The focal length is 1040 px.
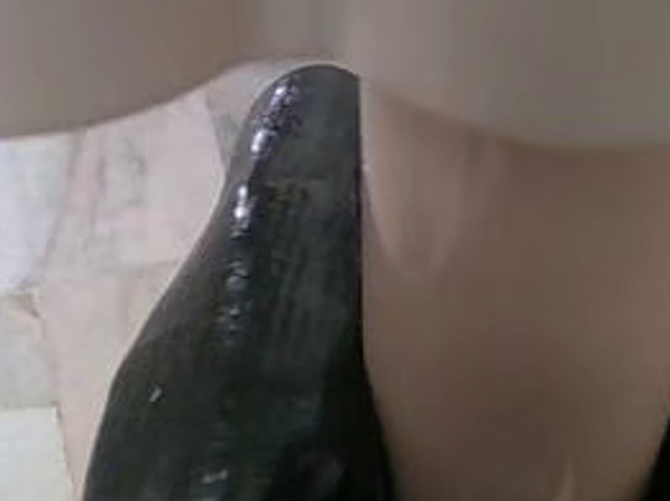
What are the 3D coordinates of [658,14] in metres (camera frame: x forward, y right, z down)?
(0.064, 0.020, -0.015)

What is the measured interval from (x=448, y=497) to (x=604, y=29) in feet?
0.099

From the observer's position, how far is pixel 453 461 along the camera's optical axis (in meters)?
0.063

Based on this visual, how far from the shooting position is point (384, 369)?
6.1 centimetres

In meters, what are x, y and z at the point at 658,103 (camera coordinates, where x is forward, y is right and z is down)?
(0.069, 0.022, -0.010)

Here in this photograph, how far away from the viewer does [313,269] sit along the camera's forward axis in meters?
0.065

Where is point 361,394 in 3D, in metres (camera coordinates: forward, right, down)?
(0.061, 0.001, 0.008)

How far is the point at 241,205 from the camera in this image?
3.04 inches

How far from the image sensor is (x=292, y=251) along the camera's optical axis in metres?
0.067

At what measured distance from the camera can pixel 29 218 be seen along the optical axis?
103.8cm

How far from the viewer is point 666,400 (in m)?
0.063

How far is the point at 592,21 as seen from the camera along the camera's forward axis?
64 mm

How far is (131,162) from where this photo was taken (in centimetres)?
113.0
